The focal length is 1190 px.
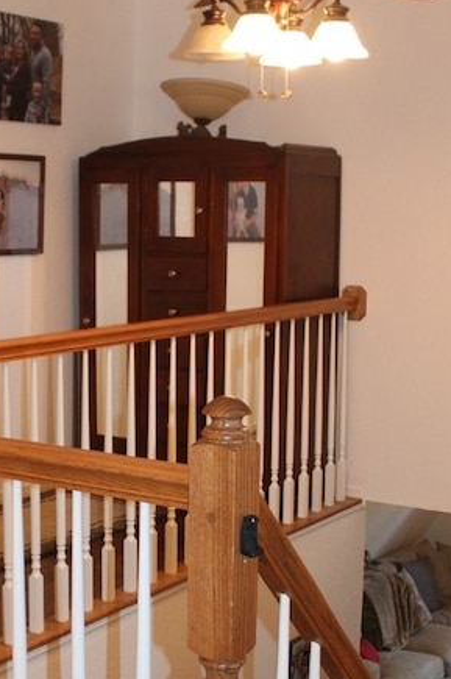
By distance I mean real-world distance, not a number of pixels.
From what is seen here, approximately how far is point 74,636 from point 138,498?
29 centimetres

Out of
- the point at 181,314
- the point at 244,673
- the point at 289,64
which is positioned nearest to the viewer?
the point at 289,64

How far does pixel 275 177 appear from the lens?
5.40 m

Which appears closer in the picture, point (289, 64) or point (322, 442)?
point (289, 64)

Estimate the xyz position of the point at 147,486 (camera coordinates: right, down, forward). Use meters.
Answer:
(-0.12, 0.23, 1.89)

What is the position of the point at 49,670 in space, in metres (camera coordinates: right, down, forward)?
(-0.57, 1.06, 3.76)

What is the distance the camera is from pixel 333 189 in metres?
5.78

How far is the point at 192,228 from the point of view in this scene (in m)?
5.63

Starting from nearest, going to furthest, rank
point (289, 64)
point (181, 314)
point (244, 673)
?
point (289, 64), point (244, 673), point (181, 314)

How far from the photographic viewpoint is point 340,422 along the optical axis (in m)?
5.85

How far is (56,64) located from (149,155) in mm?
637

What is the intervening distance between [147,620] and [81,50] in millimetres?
4484

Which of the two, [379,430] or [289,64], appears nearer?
[289,64]

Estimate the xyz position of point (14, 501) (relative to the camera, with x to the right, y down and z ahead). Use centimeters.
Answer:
(-38, 29, 211)

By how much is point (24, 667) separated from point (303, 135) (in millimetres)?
4218

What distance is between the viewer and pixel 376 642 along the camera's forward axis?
9.41 metres

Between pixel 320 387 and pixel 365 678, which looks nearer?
pixel 365 678

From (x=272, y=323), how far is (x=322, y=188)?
0.76m

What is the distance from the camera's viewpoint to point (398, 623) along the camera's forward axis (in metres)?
9.67

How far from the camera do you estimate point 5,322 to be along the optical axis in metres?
5.58

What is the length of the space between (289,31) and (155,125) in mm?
3040

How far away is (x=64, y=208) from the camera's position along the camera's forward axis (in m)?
5.90

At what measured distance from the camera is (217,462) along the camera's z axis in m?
1.83
